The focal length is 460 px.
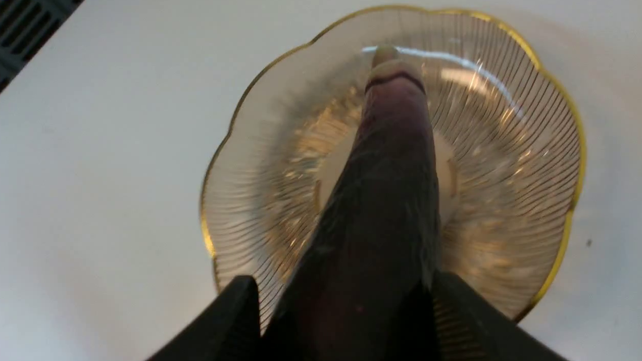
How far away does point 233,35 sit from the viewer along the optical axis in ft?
1.286

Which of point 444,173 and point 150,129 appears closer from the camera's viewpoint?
point 444,173

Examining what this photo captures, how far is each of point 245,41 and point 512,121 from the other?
0.223 metres

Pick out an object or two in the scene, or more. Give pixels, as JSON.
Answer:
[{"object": "plate", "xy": [553, 150]}, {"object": "eggplant", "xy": [385, 200]}, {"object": "dark grille", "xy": [22, 27]}]

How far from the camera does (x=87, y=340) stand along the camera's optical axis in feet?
1.057

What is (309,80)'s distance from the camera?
1.089ft

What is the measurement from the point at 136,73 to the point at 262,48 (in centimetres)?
12.1

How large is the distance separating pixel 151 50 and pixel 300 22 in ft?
0.460

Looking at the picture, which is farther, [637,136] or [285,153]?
[285,153]

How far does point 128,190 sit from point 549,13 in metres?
0.328

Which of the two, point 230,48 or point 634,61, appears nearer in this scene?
point 634,61

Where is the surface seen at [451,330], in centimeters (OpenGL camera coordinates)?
(2.5, -2.8, -8.7)

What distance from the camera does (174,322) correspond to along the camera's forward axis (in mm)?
304

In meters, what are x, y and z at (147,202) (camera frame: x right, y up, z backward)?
(-0.131, -0.017, -0.350)

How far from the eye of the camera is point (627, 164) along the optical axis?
251 mm

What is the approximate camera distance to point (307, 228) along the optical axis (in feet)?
0.959

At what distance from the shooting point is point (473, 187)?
275 millimetres

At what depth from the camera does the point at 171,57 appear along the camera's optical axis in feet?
1.327
